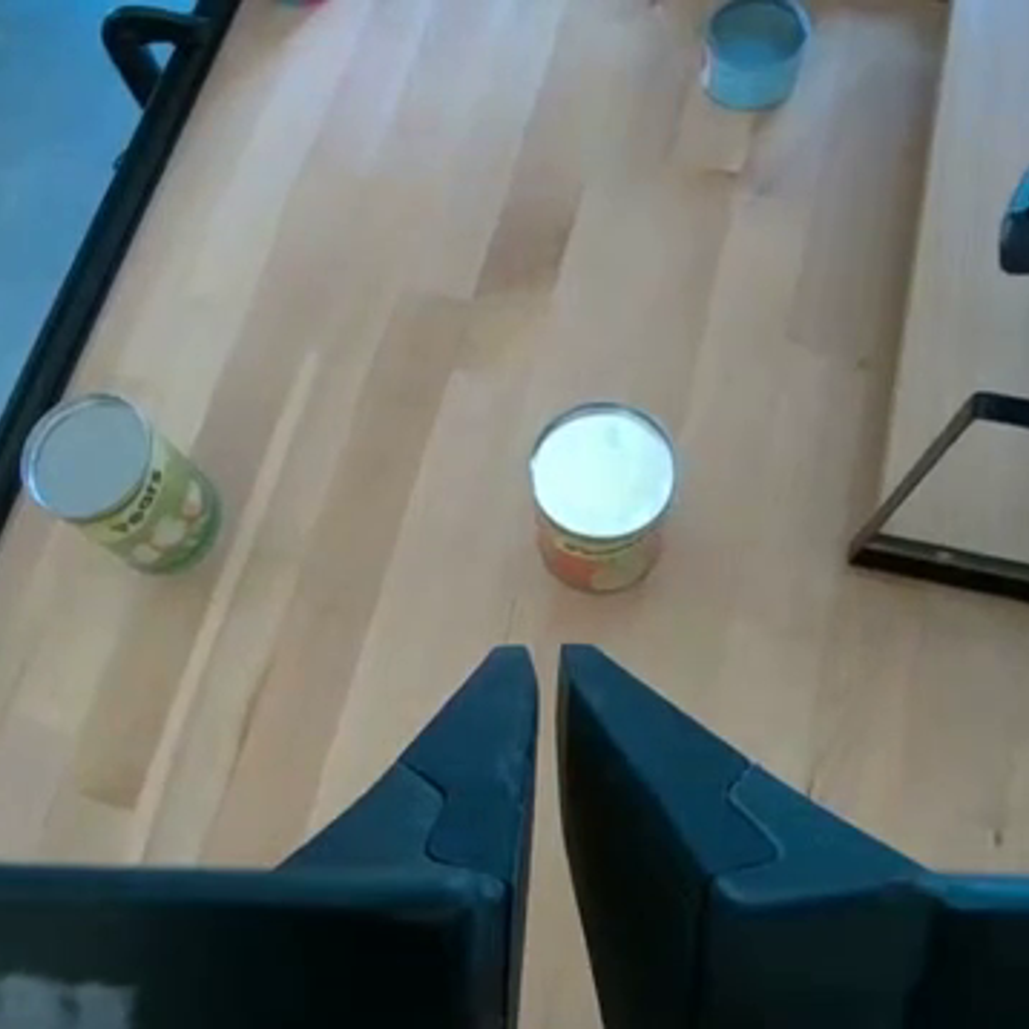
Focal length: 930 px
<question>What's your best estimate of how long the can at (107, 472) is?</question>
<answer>11.2 cm</answer>
